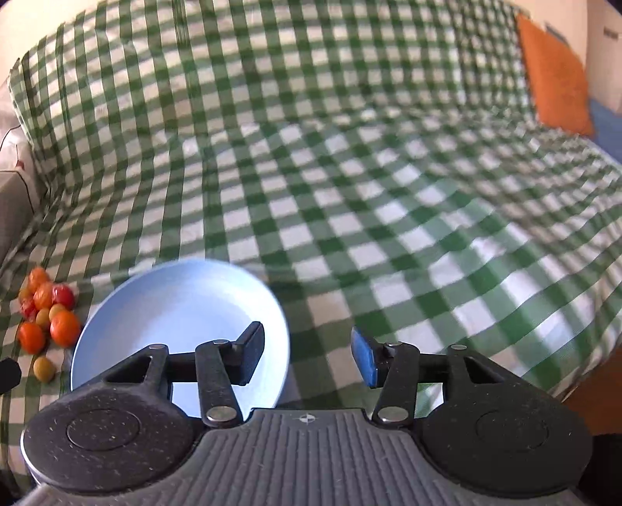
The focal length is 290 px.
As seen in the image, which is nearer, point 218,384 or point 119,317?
point 218,384

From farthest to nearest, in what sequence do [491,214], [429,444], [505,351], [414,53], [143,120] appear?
[414,53], [143,120], [491,214], [505,351], [429,444]

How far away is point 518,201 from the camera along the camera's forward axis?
1.153 ft

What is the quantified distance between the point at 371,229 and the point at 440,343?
161 millimetres

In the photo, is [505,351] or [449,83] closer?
[505,351]

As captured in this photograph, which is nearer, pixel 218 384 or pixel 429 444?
pixel 429 444

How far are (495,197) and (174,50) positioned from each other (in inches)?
25.72

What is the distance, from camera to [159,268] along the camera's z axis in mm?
267

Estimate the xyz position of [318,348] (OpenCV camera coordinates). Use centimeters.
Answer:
(0.9, 7.2, 23.1)

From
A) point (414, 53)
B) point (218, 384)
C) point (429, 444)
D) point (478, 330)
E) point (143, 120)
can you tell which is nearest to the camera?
point (429, 444)

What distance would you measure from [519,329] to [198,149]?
0.56m

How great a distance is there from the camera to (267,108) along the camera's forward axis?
0.55m

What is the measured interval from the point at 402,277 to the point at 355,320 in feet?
0.23

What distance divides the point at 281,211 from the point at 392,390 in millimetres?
323

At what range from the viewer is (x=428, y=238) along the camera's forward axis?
0.31 meters

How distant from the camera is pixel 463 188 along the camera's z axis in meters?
0.35

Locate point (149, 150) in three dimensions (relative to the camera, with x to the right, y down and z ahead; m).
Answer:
(-0.318, -0.220, 0.494)

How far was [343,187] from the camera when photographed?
1.321 feet

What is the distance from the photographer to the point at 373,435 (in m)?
0.05

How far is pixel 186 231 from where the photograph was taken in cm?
35.8

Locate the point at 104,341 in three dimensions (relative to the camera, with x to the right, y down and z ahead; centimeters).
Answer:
(-19.4, 7.8, 22.1)

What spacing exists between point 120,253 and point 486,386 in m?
0.41

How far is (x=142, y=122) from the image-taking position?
49.2cm
